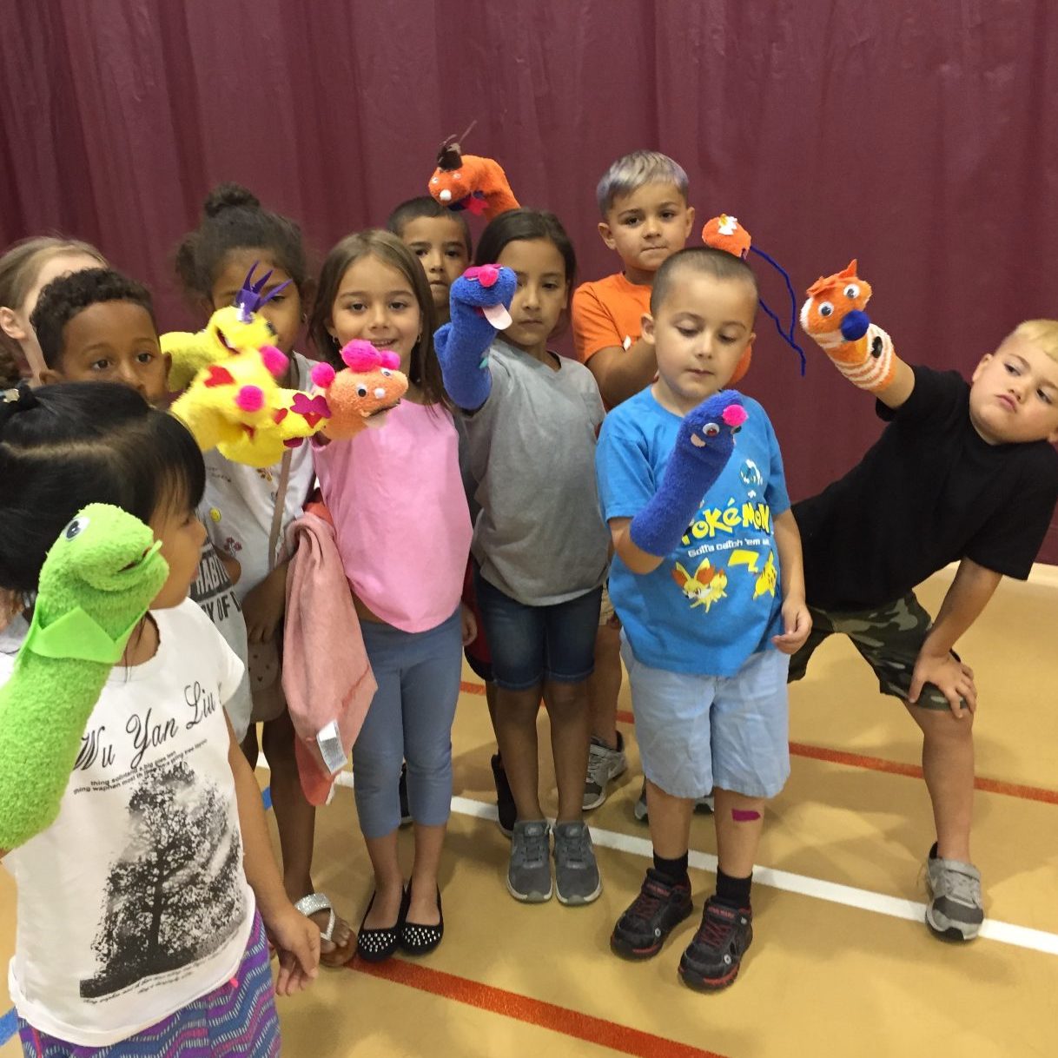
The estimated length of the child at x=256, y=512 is 1.1 m.
